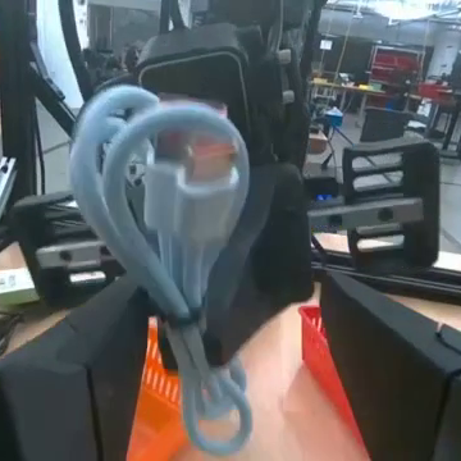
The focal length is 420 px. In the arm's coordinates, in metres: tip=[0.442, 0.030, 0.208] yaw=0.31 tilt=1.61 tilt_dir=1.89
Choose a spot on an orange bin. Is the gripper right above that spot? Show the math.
Orange bin: pixel (159, 439)
Where the gripper would land: (239, 344)
Error right in the image ~ -0.021 m
Error up in the image ~ 0.123 m (measured parallel to the ground, though from here the point appears below the landing spot)
Image right, in the arm's axes = (cos(yaw), sin(yaw)) = (cos(0.31), sin(0.31)) = (0.952, 0.305)
Image up, in the arm's axes = (-sin(yaw), cos(yaw)) = (-0.305, 0.952)
Move = error right * image right + error up * image up = -0.021 * (0.952, 0.305) + 0.123 * (-0.305, 0.952) = (-0.058, 0.111) m
Target = tip + move = (0.442, 0.030) + (-0.058, 0.111) = (0.384, 0.141) m
Length of the move = sqrt((-0.058)**2 + 0.111**2) = 0.125 m
Lined up (within 0.02 m)? 0.125 >= 0.02, so no
